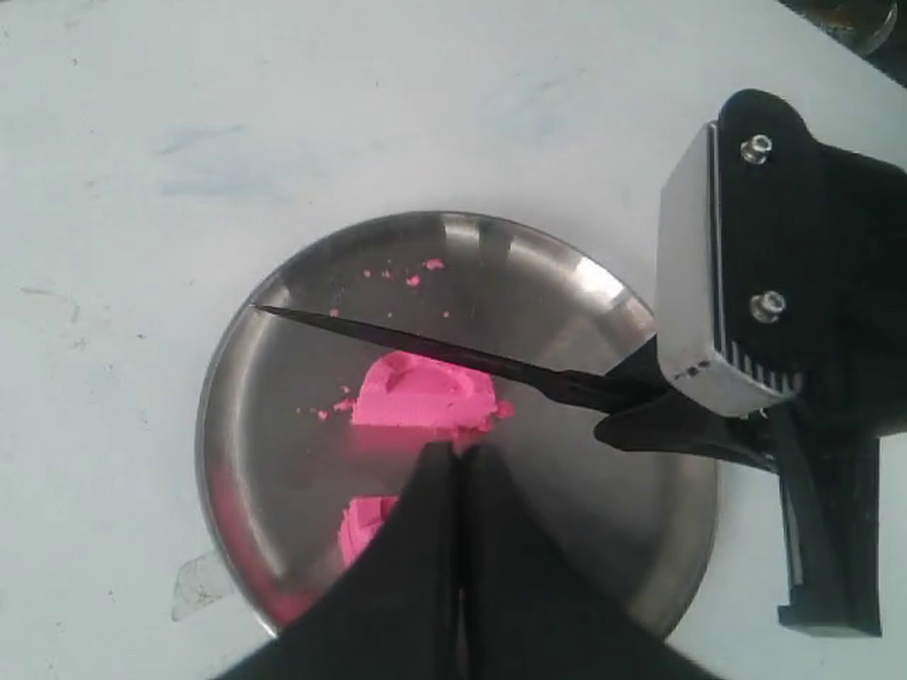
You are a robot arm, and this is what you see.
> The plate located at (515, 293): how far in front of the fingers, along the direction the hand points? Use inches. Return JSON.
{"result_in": 11.5}
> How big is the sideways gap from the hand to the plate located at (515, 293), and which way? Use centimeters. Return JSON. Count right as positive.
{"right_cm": 3.6}
